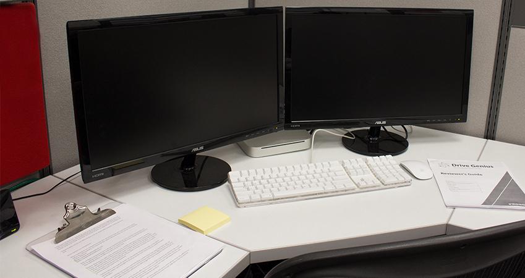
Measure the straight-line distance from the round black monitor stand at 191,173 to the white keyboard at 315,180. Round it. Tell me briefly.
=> 0.3 meters
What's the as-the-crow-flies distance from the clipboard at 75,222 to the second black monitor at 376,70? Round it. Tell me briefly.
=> roughly 0.9 meters
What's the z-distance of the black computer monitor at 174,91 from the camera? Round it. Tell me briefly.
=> About 1.8 meters.
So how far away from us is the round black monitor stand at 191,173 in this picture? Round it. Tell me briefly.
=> Depth: 1.9 meters.
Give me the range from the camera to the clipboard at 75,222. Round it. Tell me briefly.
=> Estimated at 1.7 meters.
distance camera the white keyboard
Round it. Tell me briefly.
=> Depth: 1.8 meters.
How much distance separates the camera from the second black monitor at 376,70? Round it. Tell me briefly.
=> 2.0 meters.
